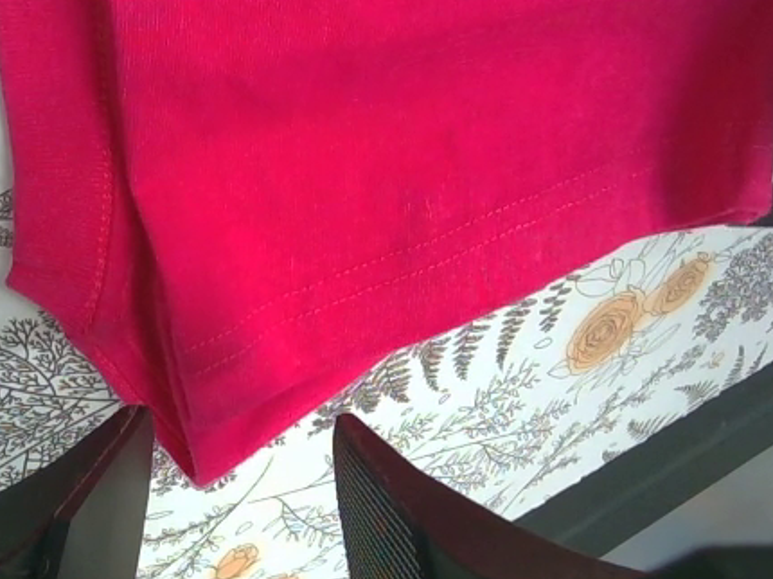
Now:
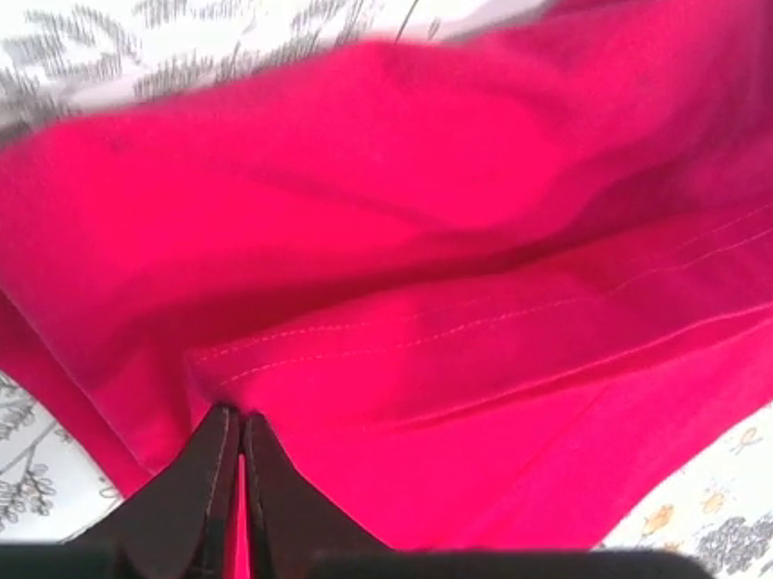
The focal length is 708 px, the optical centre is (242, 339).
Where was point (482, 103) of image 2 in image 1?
out of view
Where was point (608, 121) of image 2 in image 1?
out of view
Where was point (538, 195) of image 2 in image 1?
out of view
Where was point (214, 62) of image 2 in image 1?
out of view
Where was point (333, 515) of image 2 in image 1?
on the gripper
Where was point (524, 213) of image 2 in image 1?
out of view
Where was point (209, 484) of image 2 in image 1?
on the gripper
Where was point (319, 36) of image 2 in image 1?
out of view
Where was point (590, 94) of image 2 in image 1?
out of view
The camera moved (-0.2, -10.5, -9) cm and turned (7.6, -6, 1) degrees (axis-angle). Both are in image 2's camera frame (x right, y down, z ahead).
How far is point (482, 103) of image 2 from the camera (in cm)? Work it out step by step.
In image 1: out of view, so can't triangulate
Depth by eye ≈ 17.4 cm
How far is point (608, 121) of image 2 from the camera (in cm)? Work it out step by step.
In image 1: out of view, so can't triangulate
Depth by eye ≈ 18.6 cm
